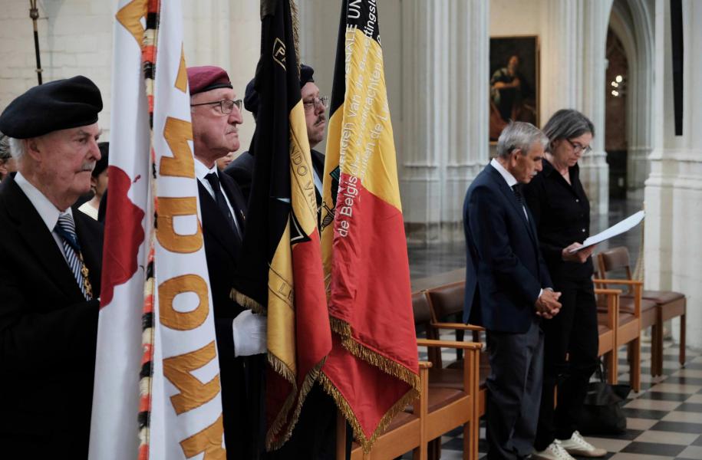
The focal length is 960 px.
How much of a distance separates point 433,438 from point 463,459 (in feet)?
1.66

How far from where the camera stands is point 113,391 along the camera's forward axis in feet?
6.80

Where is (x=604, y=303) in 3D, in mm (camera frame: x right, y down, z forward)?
(1969, 576, 7504)

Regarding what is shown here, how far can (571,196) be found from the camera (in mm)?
5359

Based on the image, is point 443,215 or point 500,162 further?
point 443,215

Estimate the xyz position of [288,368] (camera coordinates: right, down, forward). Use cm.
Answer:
(-16, 37, 256)

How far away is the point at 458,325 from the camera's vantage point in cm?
546

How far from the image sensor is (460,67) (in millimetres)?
18094

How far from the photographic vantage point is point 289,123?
2656 mm

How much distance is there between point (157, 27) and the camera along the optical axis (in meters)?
2.14

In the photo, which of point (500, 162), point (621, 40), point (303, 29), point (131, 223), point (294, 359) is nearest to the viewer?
point (131, 223)

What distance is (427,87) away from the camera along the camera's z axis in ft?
56.7

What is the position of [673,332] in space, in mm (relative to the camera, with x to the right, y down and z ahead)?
(2977, 946, 8914)

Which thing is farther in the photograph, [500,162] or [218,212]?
[500,162]

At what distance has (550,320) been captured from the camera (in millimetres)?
5234

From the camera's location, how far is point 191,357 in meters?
2.17

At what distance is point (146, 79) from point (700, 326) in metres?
7.37

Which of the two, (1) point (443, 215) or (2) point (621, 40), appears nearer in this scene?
(1) point (443, 215)

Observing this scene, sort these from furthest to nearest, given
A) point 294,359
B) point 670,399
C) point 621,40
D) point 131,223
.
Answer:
point 621,40 > point 670,399 > point 294,359 > point 131,223

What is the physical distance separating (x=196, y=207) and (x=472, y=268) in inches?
120

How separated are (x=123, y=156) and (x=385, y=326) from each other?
1.04m

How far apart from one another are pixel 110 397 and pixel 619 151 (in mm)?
32656

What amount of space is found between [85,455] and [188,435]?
300 mm
